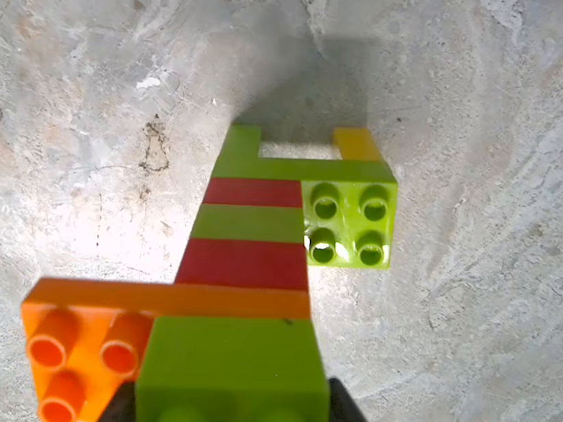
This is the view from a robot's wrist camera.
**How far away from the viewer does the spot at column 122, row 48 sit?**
19.5 cm

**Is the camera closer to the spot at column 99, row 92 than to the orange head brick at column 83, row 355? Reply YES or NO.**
NO

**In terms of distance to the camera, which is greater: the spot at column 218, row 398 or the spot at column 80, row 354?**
the spot at column 80, row 354

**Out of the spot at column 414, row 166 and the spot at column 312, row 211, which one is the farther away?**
the spot at column 414, row 166

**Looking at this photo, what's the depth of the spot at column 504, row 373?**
27.3 cm

